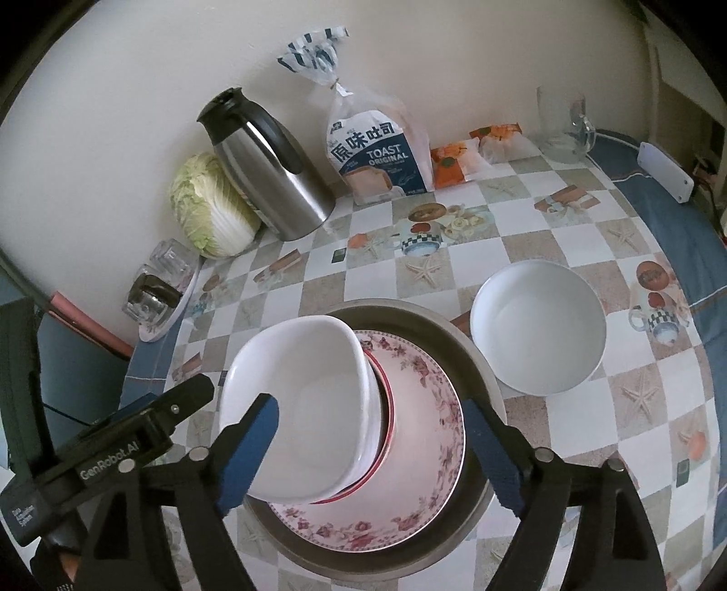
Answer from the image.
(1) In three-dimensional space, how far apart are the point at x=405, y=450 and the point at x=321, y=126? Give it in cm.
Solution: 48.9 cm.
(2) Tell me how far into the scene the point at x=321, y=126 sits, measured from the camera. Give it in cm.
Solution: 39.2 cm.
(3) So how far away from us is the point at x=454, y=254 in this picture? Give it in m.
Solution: 0.310 m.
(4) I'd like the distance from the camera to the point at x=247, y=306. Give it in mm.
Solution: 415 mm.
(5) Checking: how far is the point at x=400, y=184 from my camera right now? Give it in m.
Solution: 0.373 m.
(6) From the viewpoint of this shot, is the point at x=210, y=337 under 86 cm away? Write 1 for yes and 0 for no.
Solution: 1
